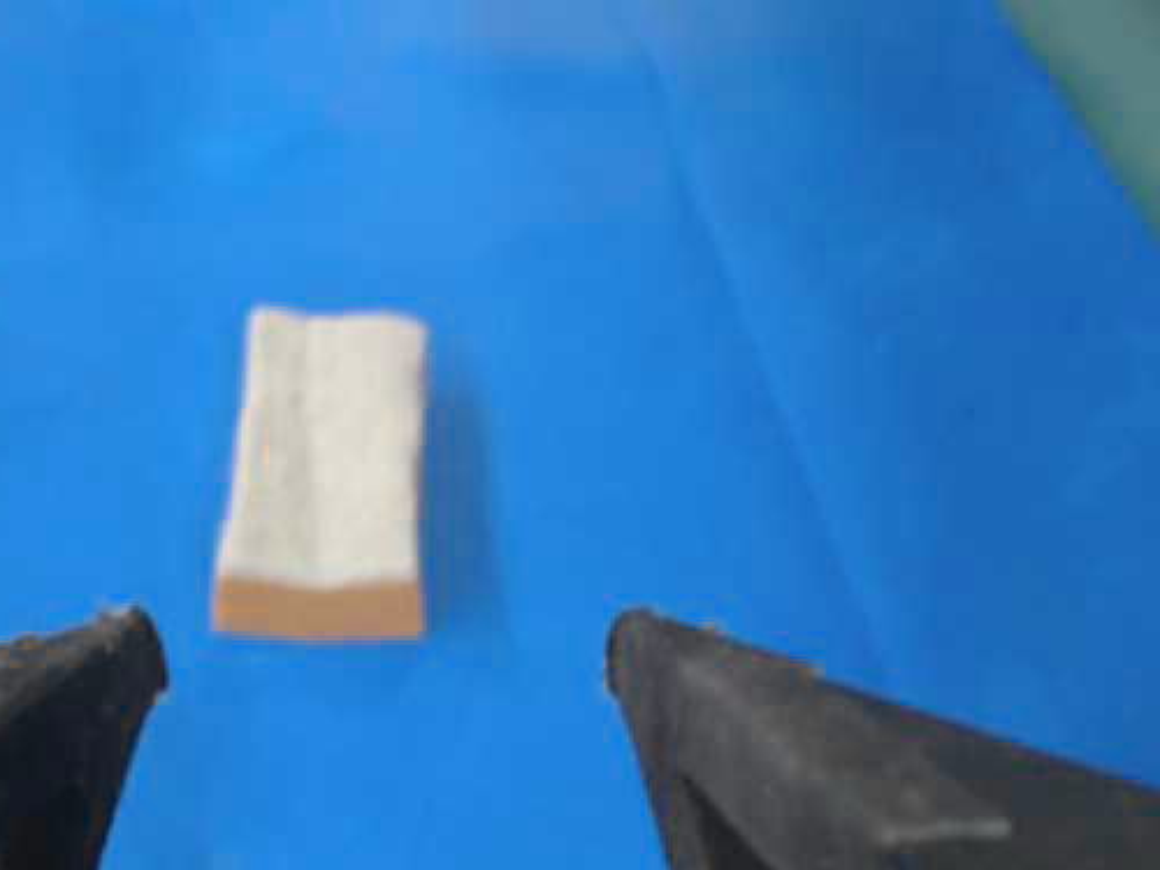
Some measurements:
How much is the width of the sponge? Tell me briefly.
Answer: Around 2.1 inches, I'd say.
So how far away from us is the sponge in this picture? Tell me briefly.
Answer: Roughly 17.1 inches from the viewpoint.
